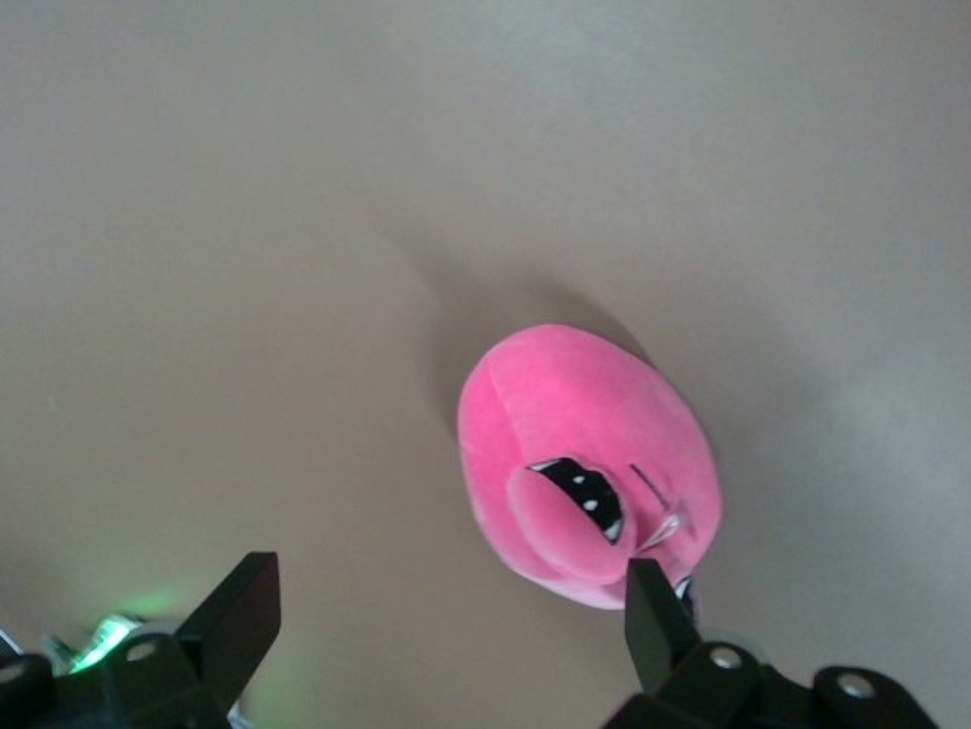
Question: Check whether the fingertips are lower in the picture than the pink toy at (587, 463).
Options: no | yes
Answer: yes

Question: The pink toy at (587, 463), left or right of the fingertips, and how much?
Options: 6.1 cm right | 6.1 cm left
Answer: 6.1 cm right

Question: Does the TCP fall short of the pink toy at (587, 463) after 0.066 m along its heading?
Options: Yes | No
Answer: Yes

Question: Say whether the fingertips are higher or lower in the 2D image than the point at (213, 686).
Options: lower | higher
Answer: higher

